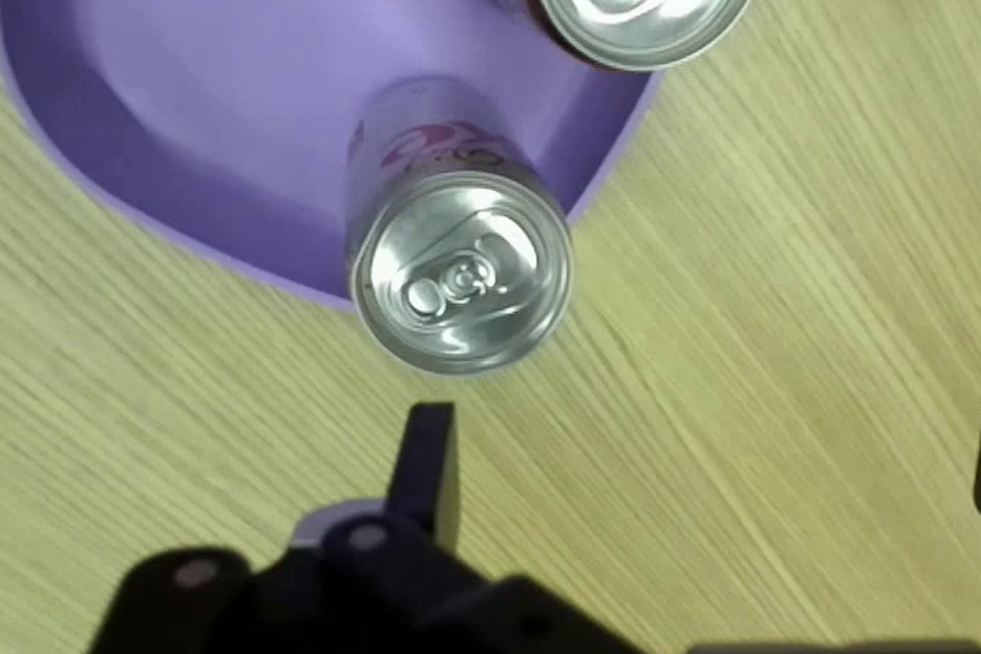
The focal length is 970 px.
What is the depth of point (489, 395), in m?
0.38
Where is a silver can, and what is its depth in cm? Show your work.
Location: (459, 235)
Edges: (351, 226), (566, 226)
Size in the image = 566 - 351 = 215 px
Actual size: about 5.1 cm
Distance from the camera = focal length * actual size / size in the image = 970 * 5.1 / 215 = 23.0 cm
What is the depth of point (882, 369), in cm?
39.8
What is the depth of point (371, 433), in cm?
37.4
